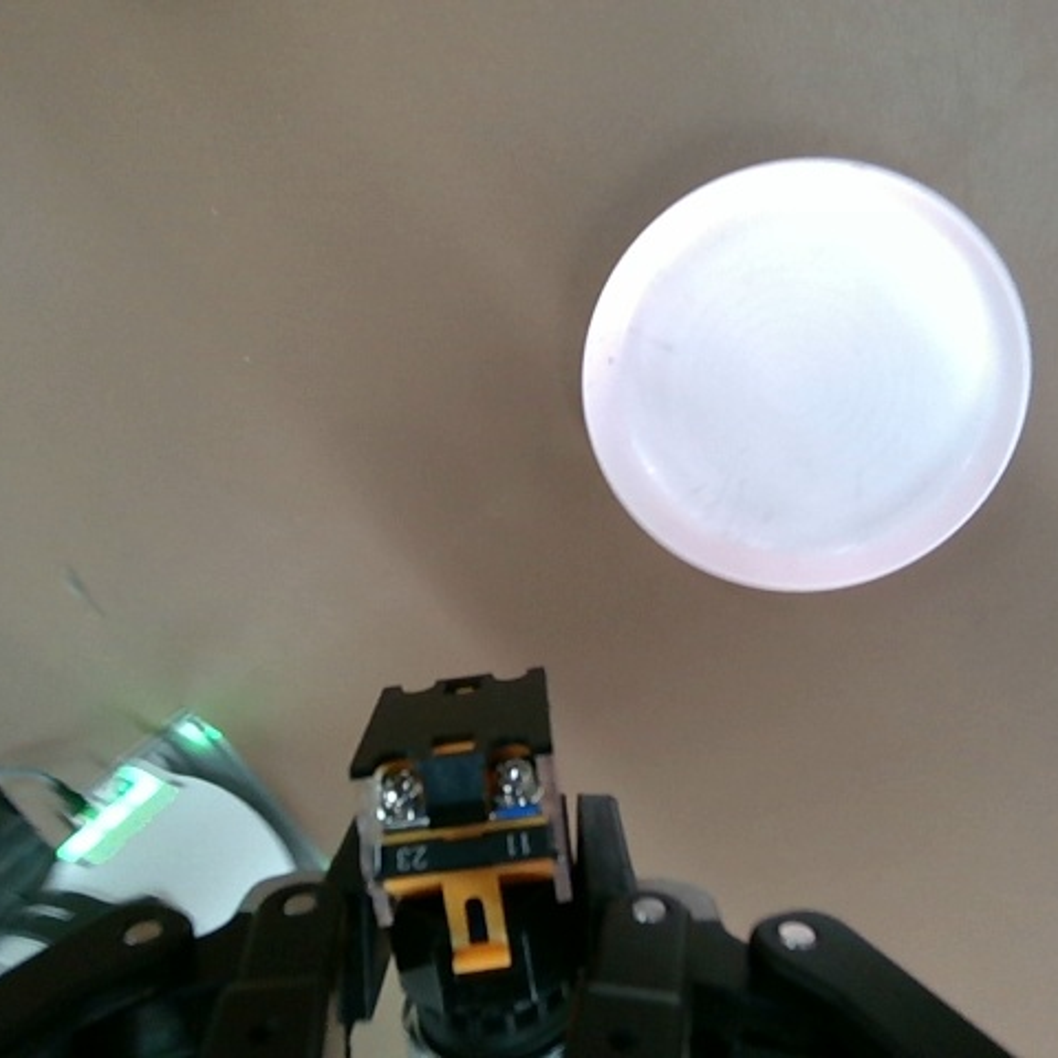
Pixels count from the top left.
If you push the pink plate at (807,375) toward the centre of the photo, on which side of it are you, left or right? Right.
In normalised coordinates running from -1 at the left edge to +1 at the right edge, is the pink plate at (807,375)'s horizontal coordinate negative or positive? Positive.
